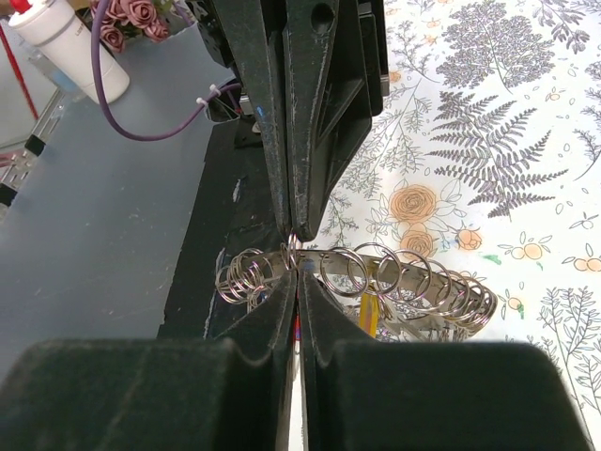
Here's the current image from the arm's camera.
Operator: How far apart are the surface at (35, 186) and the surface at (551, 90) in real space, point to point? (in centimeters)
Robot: Best guess: 71.3 cm.
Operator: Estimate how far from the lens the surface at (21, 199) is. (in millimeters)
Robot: Roughly 588 mm from the viewpoint.
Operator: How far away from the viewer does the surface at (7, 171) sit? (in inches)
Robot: About 24.8 in from the camera.
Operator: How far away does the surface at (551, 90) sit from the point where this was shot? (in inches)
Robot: Approximately 12.9 in.
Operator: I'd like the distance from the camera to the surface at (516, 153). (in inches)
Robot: Estimated at 12.2 in.
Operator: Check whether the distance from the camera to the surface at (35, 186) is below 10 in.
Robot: no
